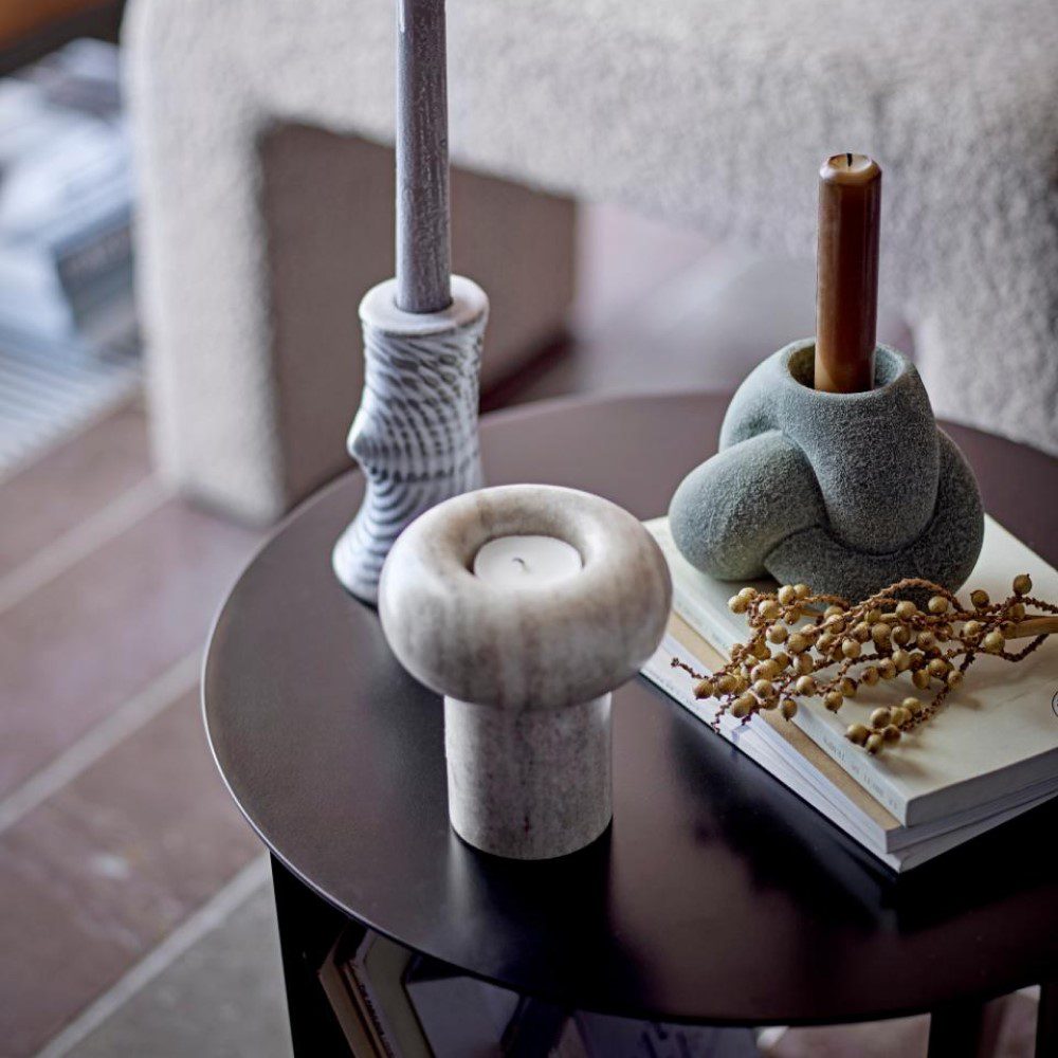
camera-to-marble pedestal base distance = 0.87 meters
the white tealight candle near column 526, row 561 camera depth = 0.85 meters
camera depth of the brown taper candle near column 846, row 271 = 0.90 meters
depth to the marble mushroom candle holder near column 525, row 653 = 0.82 meters
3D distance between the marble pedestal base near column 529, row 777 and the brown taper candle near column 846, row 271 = 0.22 meters
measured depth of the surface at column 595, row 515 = 0.85 meters
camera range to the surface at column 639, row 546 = 0.84 meters
